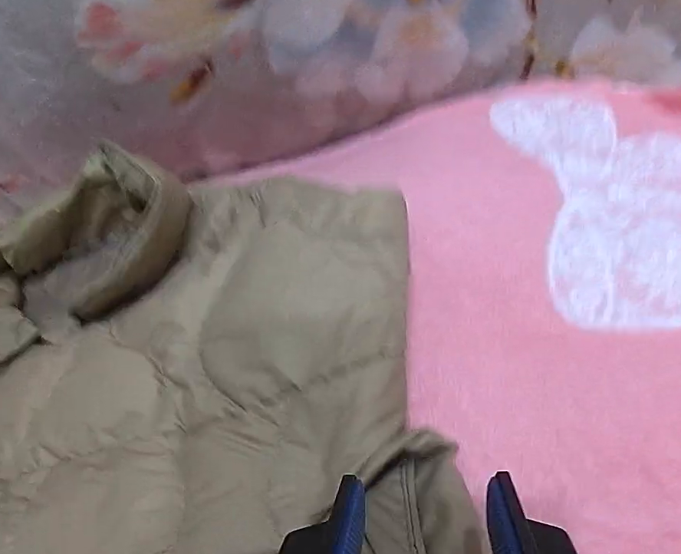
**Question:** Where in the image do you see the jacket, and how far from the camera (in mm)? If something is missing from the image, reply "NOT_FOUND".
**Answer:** (127,410), 215 mm

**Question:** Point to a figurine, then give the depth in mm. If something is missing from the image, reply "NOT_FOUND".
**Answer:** NOT_FOUND

